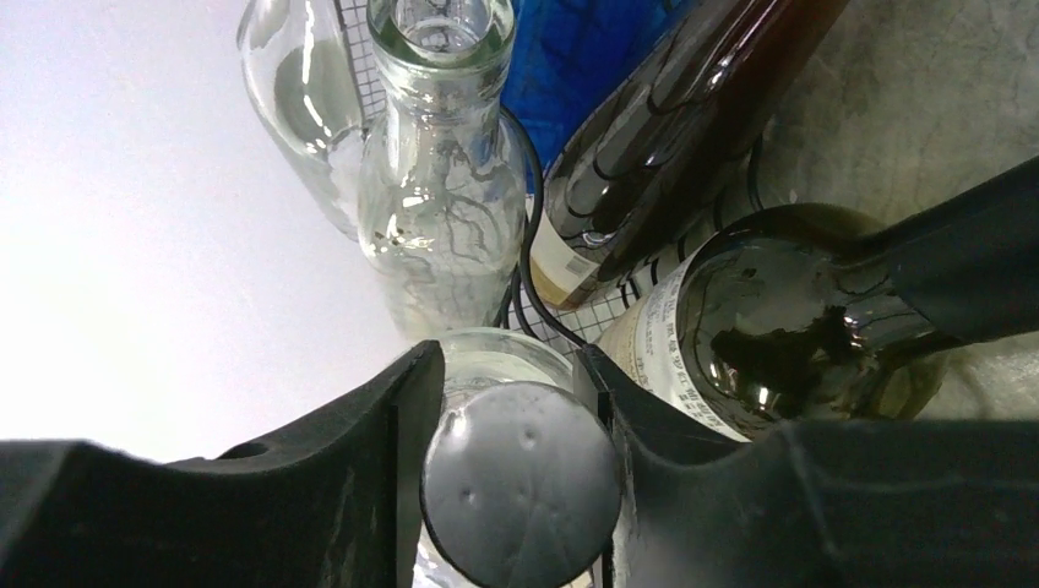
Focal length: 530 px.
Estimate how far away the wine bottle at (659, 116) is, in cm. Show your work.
Actual size ≈ 5.4 cm
Edges: (623, 83), (727, 180)
Size in the image = √((727 - 623)² + (180 - 83)²) = 142 px
Depth = focal length · actual size / size in the image = 530 · 5.4 / 142 = 20.2 cm
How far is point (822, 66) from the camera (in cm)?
18.6
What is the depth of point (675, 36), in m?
0.169
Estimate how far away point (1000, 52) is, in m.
0.135
